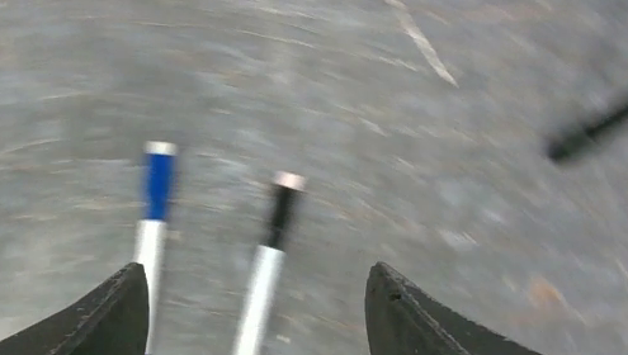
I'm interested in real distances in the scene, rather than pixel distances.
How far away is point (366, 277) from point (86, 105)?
0.178 meters

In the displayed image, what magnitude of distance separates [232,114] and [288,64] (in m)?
0.045

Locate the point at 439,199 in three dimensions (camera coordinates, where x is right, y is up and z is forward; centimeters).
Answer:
(7.0, -1.3, 32.0)

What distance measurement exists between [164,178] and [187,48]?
0.262ft

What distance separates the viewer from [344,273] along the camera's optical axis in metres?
0.298

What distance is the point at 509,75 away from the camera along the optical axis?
349 millimetres

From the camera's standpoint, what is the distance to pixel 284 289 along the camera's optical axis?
0.289 metres

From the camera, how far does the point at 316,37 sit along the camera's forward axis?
32.8 cm

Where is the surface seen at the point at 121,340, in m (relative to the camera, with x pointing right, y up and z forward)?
(-0.041, -0.035, 0.111)

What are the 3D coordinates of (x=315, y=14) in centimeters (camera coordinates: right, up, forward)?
(0.0, 9.6, 33.2)

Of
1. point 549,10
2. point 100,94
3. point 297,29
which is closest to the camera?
point 100,94

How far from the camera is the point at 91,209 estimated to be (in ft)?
0.912

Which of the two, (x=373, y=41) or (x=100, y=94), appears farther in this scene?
(x=373, y=41)

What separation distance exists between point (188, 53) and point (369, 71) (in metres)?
0.106

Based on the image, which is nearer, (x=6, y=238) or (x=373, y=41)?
(x=6, y=238)

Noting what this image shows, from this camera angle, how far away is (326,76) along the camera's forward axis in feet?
1.061

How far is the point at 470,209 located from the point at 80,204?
0.216 metres

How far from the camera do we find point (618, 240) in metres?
0.337

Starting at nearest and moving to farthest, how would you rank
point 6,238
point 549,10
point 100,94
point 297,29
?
point 6,238, point 100,94, point 297,29, point 549,10

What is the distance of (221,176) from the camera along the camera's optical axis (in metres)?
0.297

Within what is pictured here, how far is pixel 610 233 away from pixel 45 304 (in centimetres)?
32.0

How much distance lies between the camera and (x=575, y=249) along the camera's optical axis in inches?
12.98

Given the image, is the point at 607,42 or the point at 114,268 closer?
the point at 114,268
